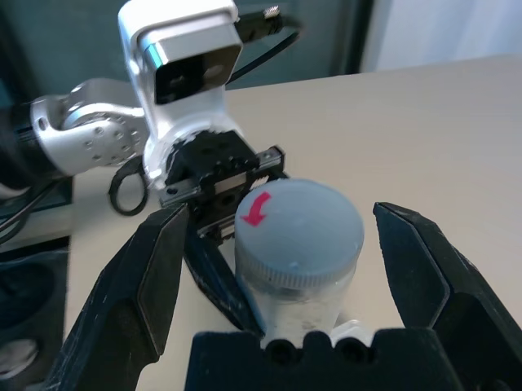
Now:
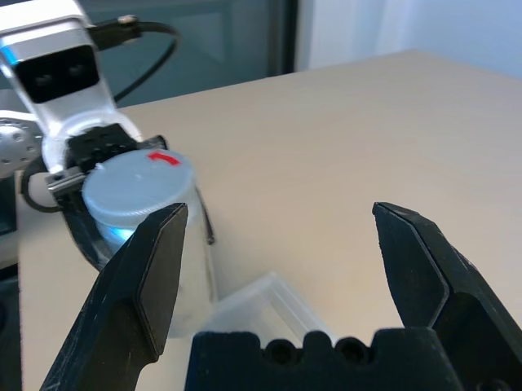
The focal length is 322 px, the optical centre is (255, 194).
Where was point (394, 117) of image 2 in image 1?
[484, 133]
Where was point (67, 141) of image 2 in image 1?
[173, 144]
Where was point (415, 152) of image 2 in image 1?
[512, 177]
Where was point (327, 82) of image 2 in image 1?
[404, 87]
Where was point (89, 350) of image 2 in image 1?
on the gripper
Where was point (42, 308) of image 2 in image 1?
hidden
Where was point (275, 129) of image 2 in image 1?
[348, 135]
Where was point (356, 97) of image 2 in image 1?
[438, 106]
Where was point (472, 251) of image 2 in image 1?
out of view
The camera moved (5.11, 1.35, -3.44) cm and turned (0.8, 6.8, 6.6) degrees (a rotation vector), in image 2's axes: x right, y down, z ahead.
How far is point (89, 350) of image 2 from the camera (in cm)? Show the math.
In image 1: it moves with the camera, so can't triangulate
Estimated depth: about 6.8 cm
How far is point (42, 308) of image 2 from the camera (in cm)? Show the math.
In image 1: hidden, so can't triangulate
Estimated depth: about 34.5 cm
